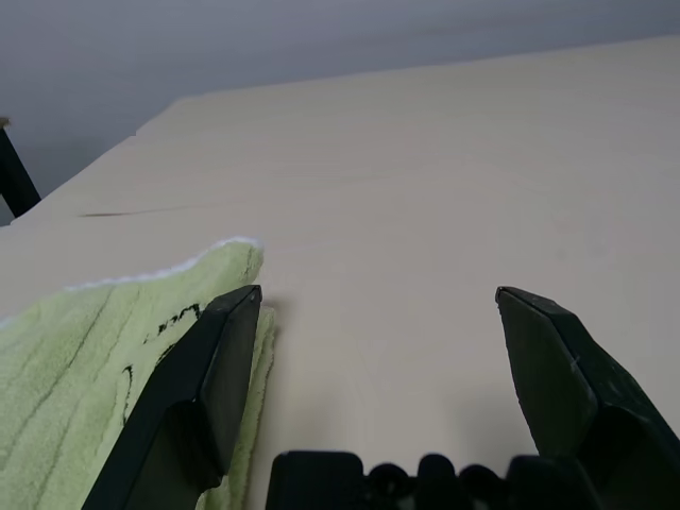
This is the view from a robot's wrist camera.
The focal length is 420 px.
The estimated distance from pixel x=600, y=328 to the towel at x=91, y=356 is 26.3 cm.
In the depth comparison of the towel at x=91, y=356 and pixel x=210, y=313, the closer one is pixel x=210, y=313.
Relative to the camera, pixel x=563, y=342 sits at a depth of 8.9 cm.
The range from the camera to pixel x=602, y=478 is 7.9 cm.
